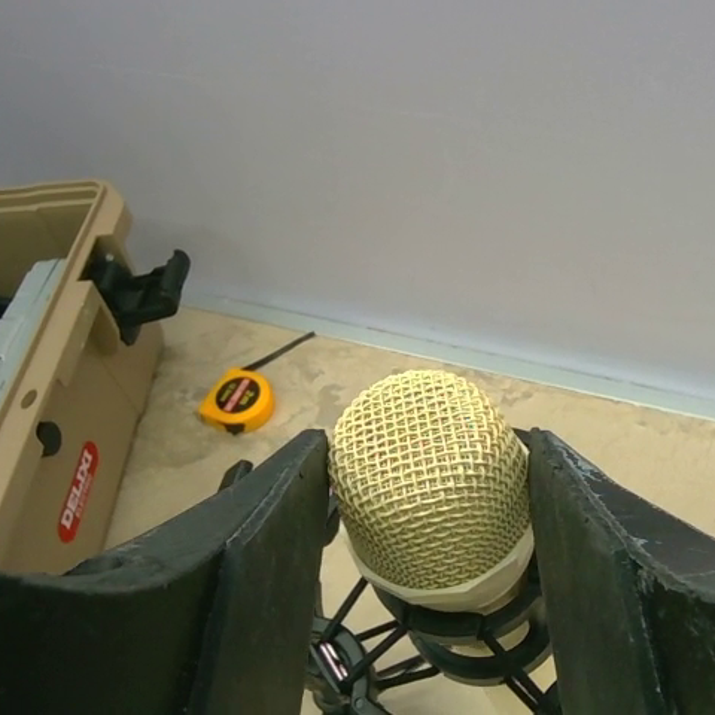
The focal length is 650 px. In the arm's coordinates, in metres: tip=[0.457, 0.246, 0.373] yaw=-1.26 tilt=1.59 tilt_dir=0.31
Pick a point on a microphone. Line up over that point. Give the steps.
Microphone: at (428, 453)
Spot straight below the gripper: (425, 480)
Gap right in the image ≈ 0.002 m
Gap up in the image ≈ -0.007 m (measured parallel to the ground, though from here the point appears above the landing spot)
Image right, in the arm's axes = (cos(yaw), sin(yaw)) = (cos(-1.26), sin(-1.26)) = (0.306, -0.952)
Image up, in the arm's axes = (-sin(yaw), cos(yaw)) = (0.952, 0.306)
Move = gap right * image right + gap up * image up = 0.002 * (0.306, -0.952) + (-0.007) * (0.952, 0.306) = (-0.006, -0.004) m
New position = tip + move = (0.457, 0.246) + (-0.006, -0.004) = (0.451, 0.242) m
Distance to move = sqrt((-0.006)^2 + (-0.004)^2) = 0.007 m
Lined up before the move (within 0.02 m)? 0.007 < 0.02, so yes
